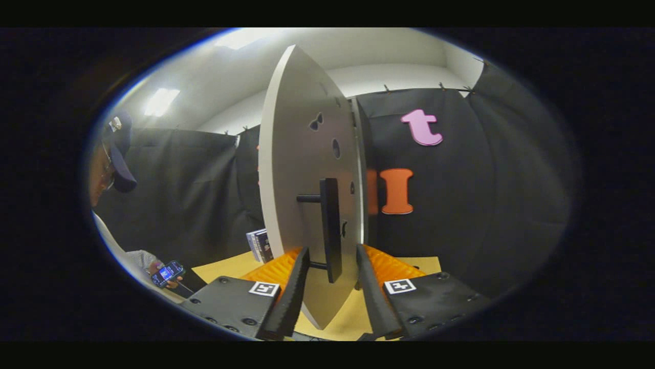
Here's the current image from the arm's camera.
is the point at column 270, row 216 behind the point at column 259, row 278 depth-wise Yep.
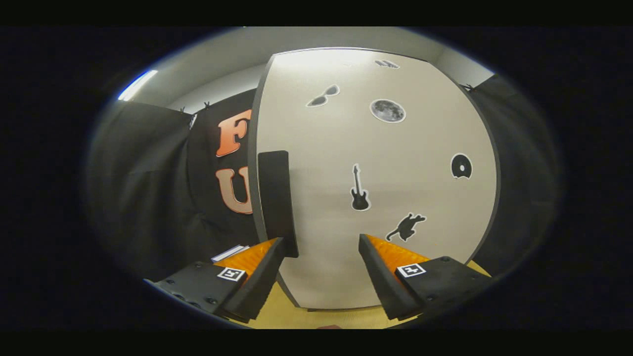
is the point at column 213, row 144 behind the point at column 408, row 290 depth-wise Yep.
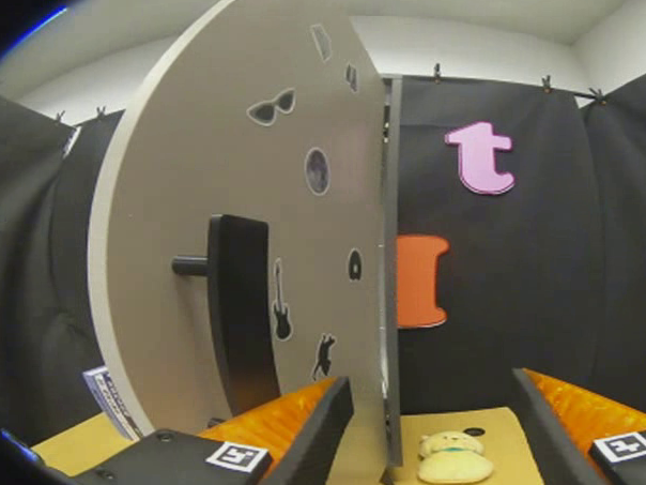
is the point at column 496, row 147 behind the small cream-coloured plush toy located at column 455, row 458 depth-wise Yep.
